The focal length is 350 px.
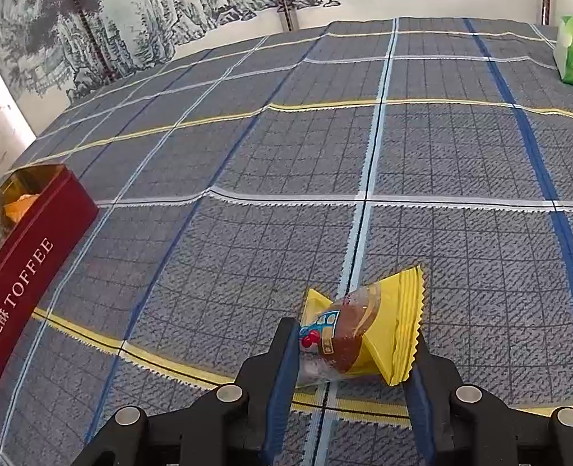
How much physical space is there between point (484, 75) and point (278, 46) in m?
0.292

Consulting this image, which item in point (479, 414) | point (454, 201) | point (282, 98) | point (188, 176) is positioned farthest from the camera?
point (282, 98)

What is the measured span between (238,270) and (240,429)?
0.363 ft

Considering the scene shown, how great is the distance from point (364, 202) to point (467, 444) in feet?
0.460

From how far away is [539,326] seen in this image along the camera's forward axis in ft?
0.350

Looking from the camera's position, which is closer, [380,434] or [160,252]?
[380,434]

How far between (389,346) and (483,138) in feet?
0.548

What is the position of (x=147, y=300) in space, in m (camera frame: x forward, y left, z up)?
(0.180, 0.079, -0.036)

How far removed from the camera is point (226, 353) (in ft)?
0.474

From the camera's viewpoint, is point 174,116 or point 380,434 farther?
point 174,116

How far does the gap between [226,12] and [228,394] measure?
28.93 inches

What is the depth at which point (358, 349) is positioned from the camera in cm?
9.6

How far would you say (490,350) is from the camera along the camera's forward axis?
0.109 meters

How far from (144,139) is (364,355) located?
1.078ft

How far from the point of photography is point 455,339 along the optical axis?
117mm

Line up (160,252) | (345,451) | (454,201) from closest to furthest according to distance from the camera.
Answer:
(345,451) < (454,201) < (160,252)

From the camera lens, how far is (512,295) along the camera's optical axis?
12.0cm

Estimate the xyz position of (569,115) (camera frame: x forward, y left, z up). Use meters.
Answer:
(0.185, -0.209, 0.093)

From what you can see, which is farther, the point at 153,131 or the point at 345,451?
the point at 153,131

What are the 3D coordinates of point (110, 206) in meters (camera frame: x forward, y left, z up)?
(0.265, 0.150, 0.022)

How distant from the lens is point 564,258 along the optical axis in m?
0.120

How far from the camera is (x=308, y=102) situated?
27.9cm

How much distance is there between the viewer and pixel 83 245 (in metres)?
0.241
